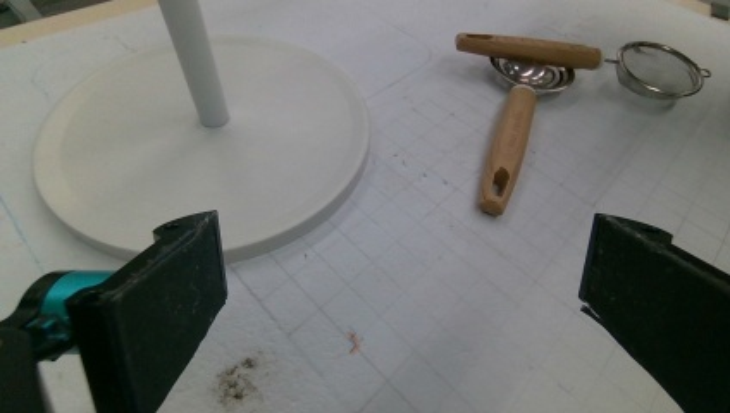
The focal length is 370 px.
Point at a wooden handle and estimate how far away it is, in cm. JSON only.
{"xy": [524, 49], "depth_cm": 30.4}
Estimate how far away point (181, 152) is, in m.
0.227
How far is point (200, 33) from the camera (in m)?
0.198
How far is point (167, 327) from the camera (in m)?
0.068
